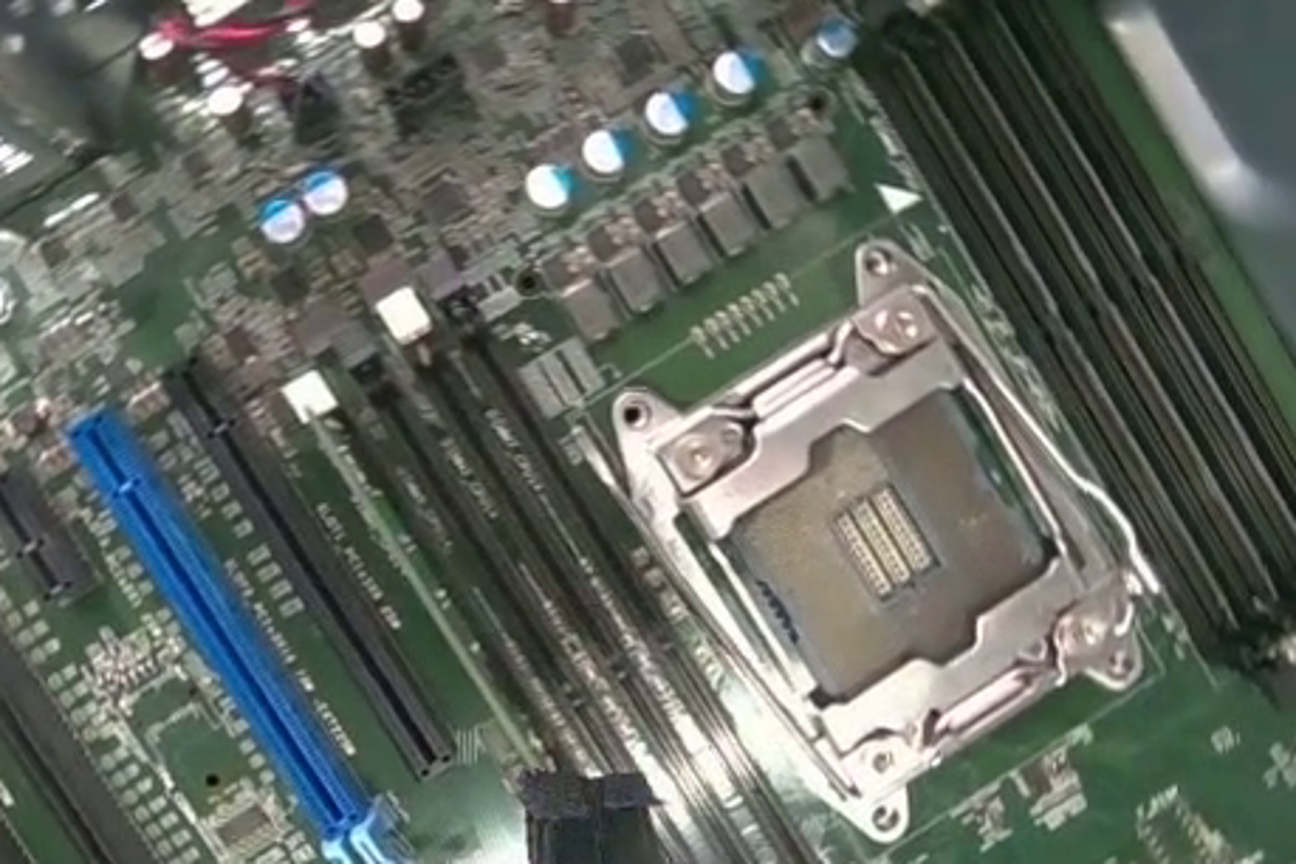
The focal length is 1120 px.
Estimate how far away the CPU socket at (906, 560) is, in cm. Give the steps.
Actual span ≈ 8.3 cm
Endpoints: (774, 361), (1010, 716)
Span in the image = √((1010 − 774)² + (716 − 361)²) = 426 px
Distance from the camera = focal length × actual span ÷ span in the image = 1120 × 8.3 ÷ 426 = 21.8 cm
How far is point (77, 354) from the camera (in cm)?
21.1
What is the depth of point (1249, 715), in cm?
22.4
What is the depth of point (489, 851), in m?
0.217
